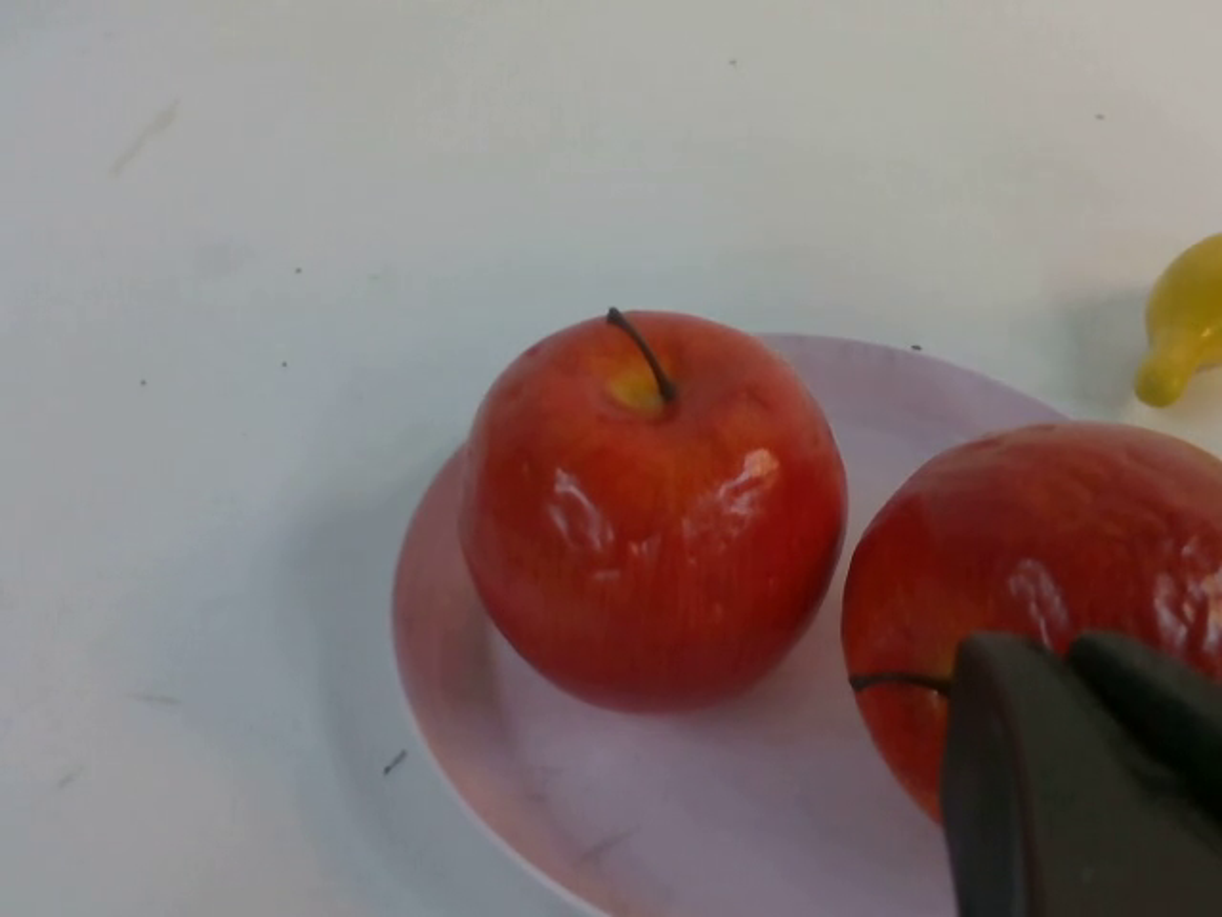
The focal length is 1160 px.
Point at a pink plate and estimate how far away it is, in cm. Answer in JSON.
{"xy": [669, 805], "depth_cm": 23.3}
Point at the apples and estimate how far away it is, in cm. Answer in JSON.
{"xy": [650, 505], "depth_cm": 20.6}
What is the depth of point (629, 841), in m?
0.227
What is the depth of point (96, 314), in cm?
35.4
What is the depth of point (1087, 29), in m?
0.534
